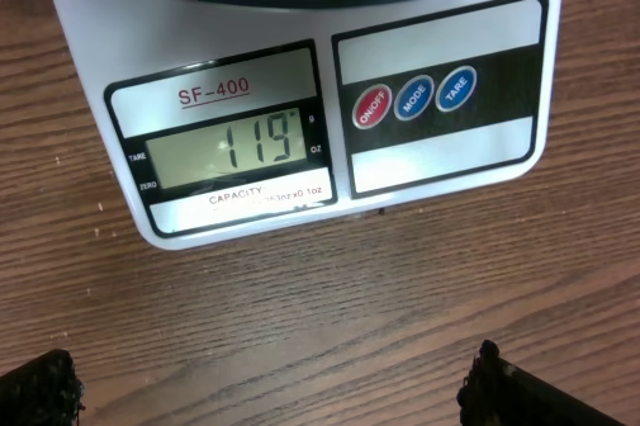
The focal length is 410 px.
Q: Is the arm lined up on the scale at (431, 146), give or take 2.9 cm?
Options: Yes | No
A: No
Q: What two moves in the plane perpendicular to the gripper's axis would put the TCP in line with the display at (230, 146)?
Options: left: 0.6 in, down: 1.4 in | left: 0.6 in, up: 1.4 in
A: left: 0.6 in, up: 1.4 in
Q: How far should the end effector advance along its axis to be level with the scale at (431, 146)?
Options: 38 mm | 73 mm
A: 73 mm
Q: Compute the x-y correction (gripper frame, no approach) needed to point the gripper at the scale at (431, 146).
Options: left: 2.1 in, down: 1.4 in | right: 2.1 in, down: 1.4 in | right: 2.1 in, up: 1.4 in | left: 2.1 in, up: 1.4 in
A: right: 2.1 in, up: 1.4 in
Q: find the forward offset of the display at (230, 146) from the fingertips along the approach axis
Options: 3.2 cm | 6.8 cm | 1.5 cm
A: 6.8 cm
